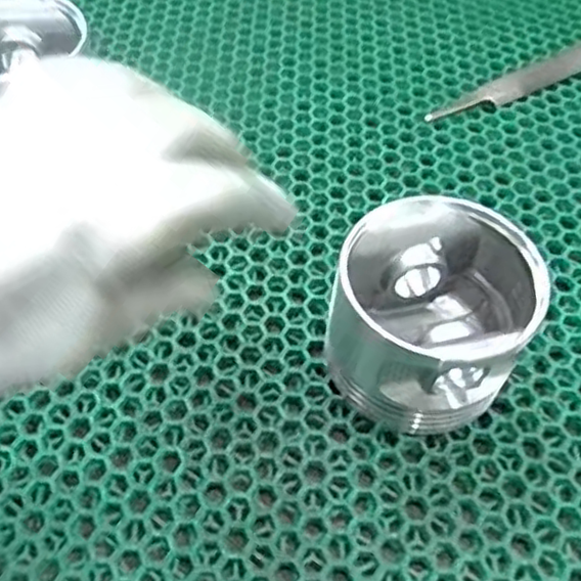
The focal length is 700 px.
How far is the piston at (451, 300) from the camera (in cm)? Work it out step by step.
Edges: (435, 195), (435, 434)
Physical size ≈ 10.1 cm
Apparent size = 434 − 195 = 239 px
Distance from the camera = focal length × physical size / apparent size = 700 × 10.1 / 239 = 29.6 cm
